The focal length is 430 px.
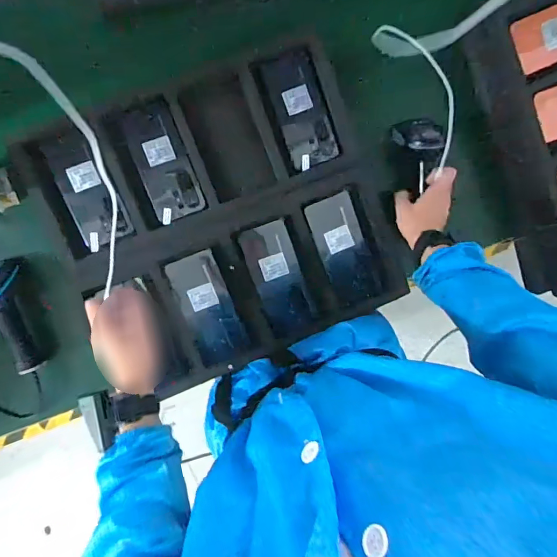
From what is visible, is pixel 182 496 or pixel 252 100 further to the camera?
pixel 252 100

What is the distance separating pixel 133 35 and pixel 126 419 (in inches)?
20.69

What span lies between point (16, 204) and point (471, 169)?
0.77 meters

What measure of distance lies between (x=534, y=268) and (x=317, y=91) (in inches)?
18.95

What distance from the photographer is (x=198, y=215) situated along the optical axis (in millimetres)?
678

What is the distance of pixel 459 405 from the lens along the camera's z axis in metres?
0.35

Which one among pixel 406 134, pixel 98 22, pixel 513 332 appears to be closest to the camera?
pixel 513 332

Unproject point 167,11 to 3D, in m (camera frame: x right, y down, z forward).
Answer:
(-0.161, -0.387, 0.624)

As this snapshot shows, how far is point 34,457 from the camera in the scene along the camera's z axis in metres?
1.47

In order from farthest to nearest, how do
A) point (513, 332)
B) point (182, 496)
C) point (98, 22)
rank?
point (98, 22) > point (182, 496) > point (513, 332)

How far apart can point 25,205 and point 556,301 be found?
879 mm

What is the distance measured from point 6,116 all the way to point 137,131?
178 millimetres

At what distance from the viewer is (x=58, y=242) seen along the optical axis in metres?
0.67

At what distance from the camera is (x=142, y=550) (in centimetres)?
40.1

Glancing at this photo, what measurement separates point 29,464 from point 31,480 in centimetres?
6.0

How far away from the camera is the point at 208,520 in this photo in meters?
0.38

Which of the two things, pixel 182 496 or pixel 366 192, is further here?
pixel 366 192

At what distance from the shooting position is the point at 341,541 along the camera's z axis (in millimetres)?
288

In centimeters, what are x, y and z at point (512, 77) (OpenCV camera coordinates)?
(36.0, -31.0, 66.3)

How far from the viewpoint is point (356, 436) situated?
37.0 cm

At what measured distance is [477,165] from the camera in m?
0.77

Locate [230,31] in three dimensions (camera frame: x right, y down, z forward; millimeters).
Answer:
(-71, -368, 642)
